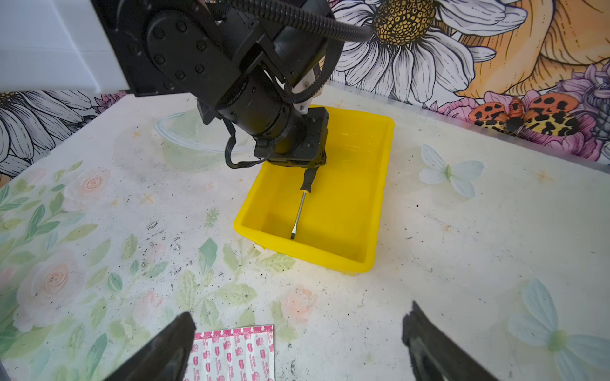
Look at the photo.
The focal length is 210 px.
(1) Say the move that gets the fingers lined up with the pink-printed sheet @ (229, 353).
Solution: Left: 8.8 cm, then down: 20.2 cm
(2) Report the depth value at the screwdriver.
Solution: 34.9 cm
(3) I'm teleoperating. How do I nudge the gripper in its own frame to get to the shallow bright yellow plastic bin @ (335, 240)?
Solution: Right: 5.9 cm, then down: 11.3 cm, then forward: 20.6 cm
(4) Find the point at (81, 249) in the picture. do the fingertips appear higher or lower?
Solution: Lower
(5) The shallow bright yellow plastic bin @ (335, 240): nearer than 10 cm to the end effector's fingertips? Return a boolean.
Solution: False
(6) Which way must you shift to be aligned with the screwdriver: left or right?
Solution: Right
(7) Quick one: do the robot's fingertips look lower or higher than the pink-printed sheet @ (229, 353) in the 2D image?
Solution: Higher
